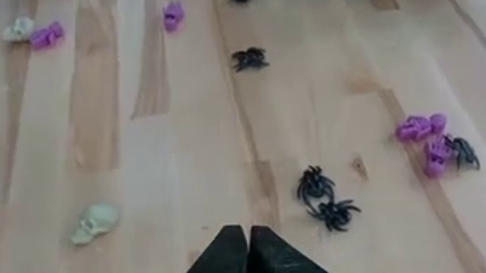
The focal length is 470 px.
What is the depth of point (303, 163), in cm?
33.4
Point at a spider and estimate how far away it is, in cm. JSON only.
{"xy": [462, 152], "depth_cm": 31.4}
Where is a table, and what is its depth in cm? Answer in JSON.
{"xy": [115, 106], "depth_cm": 39.1}
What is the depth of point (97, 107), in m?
0.392
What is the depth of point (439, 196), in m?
0.306
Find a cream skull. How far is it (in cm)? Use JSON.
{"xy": [96, 222], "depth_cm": 31.1}
